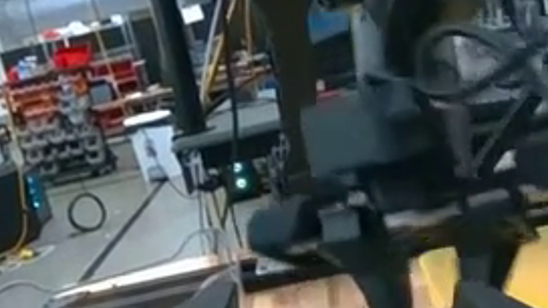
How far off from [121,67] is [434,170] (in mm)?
4977

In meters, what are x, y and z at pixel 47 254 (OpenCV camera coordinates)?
(-1.437, 0.642, 4.137)

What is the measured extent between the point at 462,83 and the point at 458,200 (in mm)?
54

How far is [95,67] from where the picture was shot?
5.05 meters

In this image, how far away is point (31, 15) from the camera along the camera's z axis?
16.224 ft

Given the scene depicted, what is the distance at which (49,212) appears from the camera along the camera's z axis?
16.188 feet

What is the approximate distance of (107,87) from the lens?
5.09 meters

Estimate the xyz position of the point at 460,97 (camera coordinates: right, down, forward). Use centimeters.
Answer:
(8.5, -2.5, 29.8)

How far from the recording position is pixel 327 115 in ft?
0.99

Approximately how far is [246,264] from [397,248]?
1.693 feet

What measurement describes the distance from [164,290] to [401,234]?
0.58 m

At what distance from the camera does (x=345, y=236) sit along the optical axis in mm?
321

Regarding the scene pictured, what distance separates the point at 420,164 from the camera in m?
0.30

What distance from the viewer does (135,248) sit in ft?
12.46

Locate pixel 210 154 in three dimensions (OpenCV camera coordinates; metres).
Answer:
(-0.116, 0.001, 1.207)

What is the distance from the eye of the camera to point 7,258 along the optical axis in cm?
435.2
